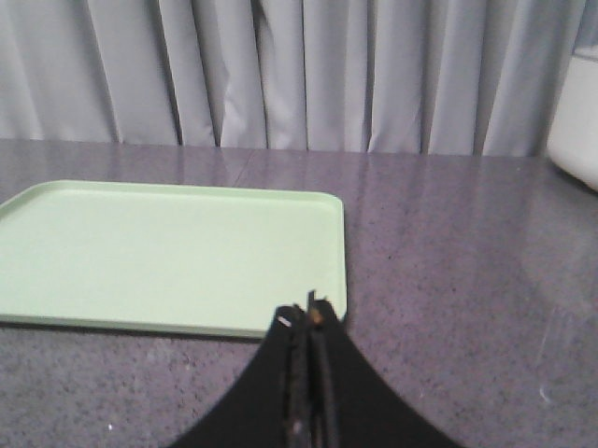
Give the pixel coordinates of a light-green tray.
column 169, row 252
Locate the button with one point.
button not visible
